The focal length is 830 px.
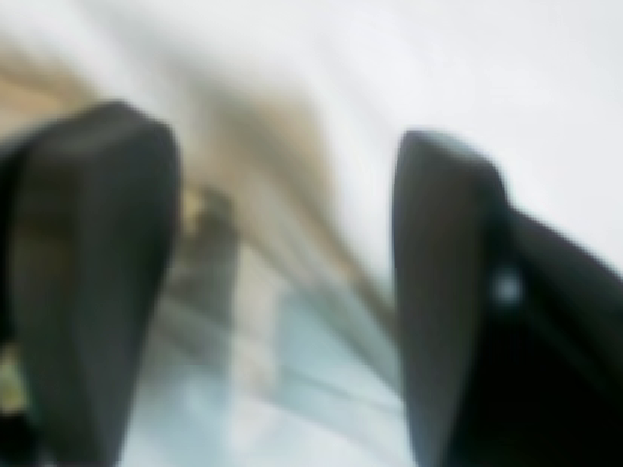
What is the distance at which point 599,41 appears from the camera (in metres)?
0.200

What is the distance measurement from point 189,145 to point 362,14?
0.050 metres

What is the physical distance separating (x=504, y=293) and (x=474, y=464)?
25 millimetres

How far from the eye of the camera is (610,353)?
7.5 cm

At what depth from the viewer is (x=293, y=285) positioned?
20.0 cm

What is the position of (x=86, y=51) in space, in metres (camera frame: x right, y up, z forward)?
(-0.052, 0.042, 0.187)

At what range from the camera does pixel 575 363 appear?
3.04 inches

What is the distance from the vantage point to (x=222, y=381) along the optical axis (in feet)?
0.662

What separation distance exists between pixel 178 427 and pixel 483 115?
0.346ft

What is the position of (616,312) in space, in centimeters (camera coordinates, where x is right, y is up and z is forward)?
(2.9, -0.8, 8.1)

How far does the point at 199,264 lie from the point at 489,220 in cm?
11.9

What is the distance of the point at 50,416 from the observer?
3.51 inches

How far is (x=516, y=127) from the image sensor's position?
20.0 centimetres

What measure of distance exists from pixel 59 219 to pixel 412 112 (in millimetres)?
128

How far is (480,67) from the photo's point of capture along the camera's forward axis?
198 mm

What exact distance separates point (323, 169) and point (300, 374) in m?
0.051

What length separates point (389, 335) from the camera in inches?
7.96

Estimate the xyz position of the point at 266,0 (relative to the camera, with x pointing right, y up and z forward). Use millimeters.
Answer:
(-11, 54, 190)
